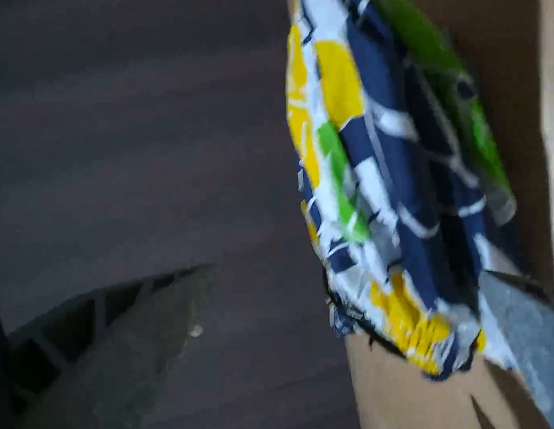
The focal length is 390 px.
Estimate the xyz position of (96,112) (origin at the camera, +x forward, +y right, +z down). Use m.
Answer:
(0.949, -0.442, -0.238)

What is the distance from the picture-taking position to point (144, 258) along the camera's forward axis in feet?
3.467

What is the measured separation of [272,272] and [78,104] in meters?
0.664

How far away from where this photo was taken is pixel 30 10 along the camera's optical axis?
34.00 inches

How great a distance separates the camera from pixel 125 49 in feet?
3.044

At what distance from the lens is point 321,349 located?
1.240m

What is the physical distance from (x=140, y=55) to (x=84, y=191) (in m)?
0.356

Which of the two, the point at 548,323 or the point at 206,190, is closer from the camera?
the point at 548,323

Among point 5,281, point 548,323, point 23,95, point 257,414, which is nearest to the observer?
point 548,323

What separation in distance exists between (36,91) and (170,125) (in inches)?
12.75

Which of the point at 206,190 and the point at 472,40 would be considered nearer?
the point at 472,40

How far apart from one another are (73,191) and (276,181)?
505 mm

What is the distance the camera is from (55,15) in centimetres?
87.8

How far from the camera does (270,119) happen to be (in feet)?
3.406

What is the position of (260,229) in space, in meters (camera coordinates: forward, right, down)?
(1.108, -0.049, 0.045)

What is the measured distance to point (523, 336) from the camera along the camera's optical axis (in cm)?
8.3

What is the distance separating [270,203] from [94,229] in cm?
44.8

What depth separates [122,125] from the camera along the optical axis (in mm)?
968

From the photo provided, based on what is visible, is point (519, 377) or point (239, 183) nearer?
point (519, 377)

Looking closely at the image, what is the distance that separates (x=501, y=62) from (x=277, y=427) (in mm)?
1335

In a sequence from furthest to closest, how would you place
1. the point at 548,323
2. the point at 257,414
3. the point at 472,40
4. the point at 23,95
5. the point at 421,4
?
the point at 257,414
the point at 23,95
the point at 421,4
the point at 472,40
the point at 548,323

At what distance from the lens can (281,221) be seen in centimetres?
111.5

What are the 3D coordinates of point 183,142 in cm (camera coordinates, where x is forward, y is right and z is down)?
(100.7, -24.1, -18.0)
